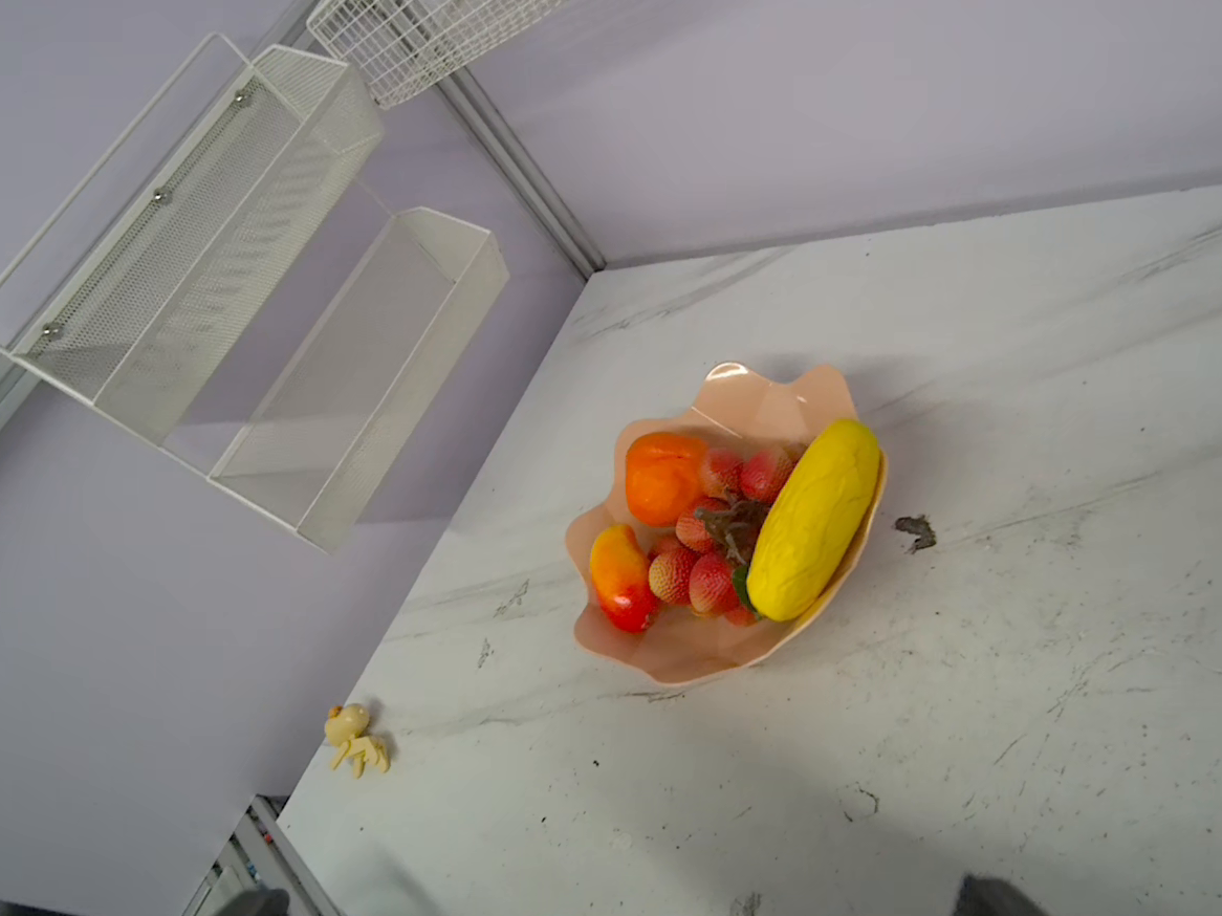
[request] What size is the yellow oblong fruit located at column 825, row 499 along its longest edge?
[reply] That's around 12.2 centimetres.
[request] What's the grasp width for the yellow oblong fruit located at column 825, row 499?
[reply] It measures about 4.8 centimetres.
[request] Which is closer to the camera if you compare the yellow oblong fruit located at column 825, row 499 and the fruit bowl located at column 747, row 408?
[reply] The yellow oblong fruit, it seems.
